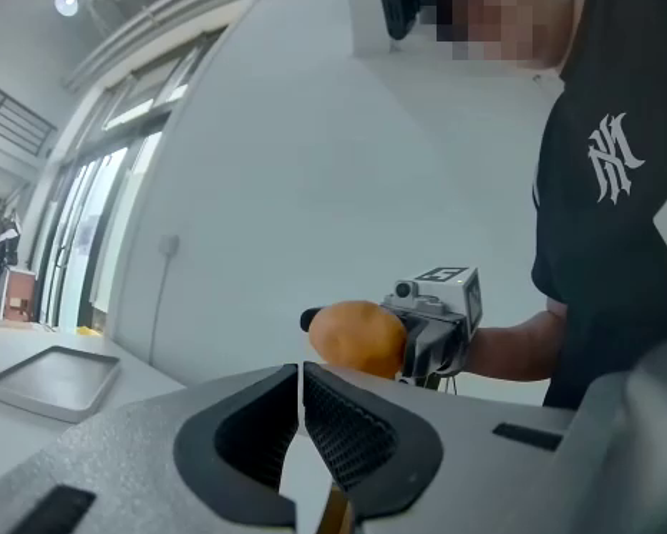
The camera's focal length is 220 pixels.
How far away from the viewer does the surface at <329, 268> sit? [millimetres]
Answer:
746 mm.
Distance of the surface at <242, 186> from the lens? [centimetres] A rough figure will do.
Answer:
83 cm.
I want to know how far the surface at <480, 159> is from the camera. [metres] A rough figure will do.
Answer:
0.78 m.
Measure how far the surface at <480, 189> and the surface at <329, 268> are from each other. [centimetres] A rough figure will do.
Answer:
66 cm.
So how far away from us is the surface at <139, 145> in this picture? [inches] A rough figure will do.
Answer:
54 in.
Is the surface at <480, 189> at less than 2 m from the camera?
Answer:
Yep.
